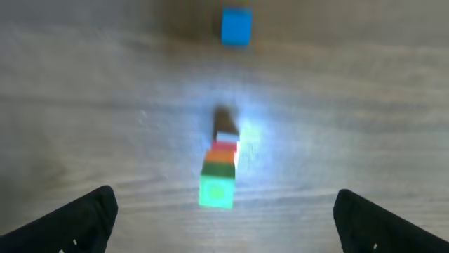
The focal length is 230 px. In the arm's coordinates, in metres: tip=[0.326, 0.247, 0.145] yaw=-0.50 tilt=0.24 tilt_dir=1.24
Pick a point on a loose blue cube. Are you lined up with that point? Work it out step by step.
Loose blue cube: pixel (236, 26)
Where the gripper would land: (232, 118)
Gap right in the image ≈ 0.001 m
Gap up in the image ≈ 0.092 m
Image right, in the arm's axes = (cos(yaw), sin(yaw)) = (cos(-0.50), sin(-0.50)) = (0.878, -0.479)
Image up, in the arm's axes = (-sin(yaw), cos(yaw)) = (0.479, 0.878)
Move = gap right · image right + gap up · image up = 0.001 · (0.878, -0.479) + 0.092 · (0.479, 0.878) = (0.045, 0.080) m
New position = tip + move = (0.326, 0.247) + (0.045, 0.080) = (0.371, 0.327) m
Distance to move = √(0.045² + 0.080²) = 0.092 m
Lined up (within 0.02 m)? 0.092 ≥ 0.02, so no
